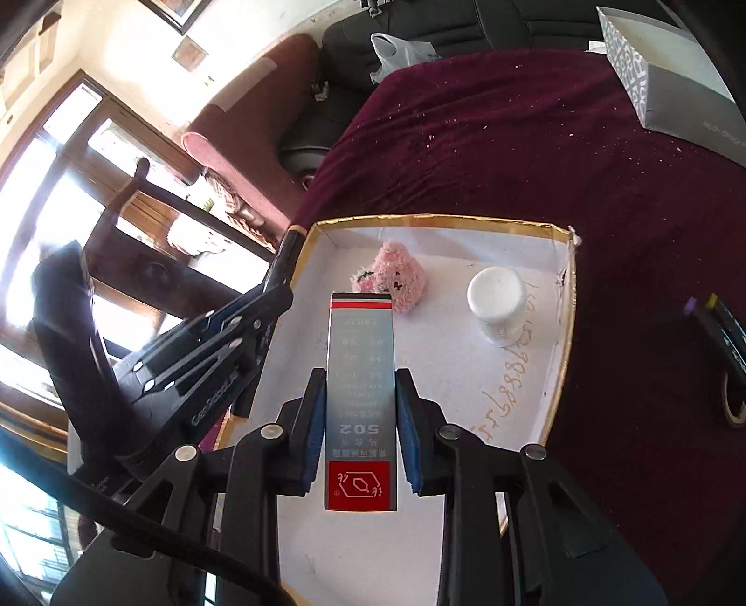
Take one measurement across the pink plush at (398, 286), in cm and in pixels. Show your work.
Real size ≈ 4.5 cm
Endpoints: (373, 262), (417, 304)
Size in the image = √((417 - 373)² + (304 - 262)²) = 61 px
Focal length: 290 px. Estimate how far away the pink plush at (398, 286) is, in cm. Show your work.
Depth = focal length × real size / size in the image = 290 × 4.5 / 61 = 21.4 cm
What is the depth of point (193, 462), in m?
0.06
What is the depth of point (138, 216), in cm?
201.7
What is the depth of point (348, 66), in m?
1.01
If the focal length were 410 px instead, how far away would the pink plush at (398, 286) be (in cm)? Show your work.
Depth = focal length × real size / size in the image = 410 × 4.5 / 61 = 30.2 cm
